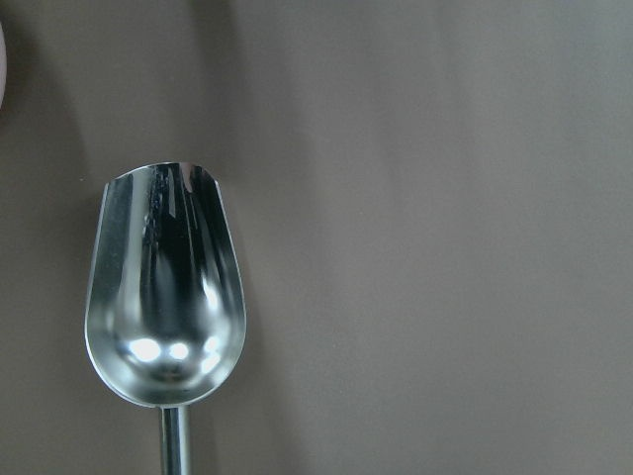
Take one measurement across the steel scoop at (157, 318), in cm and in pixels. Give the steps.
Actual size ≈ 9.6 cm
Edges: (85, 318), (245, 318)
Size in pixels = 245 − 85 = 160 px
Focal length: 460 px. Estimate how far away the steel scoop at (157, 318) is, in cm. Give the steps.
Distance = focal length × actual size ÷ size in pixels = 460 × 9.6 ÷ 160 = 27.6 cm
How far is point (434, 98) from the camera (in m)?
0.292
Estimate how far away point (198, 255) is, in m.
0.287
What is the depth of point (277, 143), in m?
0.296
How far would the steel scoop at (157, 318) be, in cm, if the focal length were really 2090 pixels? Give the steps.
Distance = focal length × actual size ÷ size in pixels = 2090 × 9.6 ÷ 160 = 125.4 cm
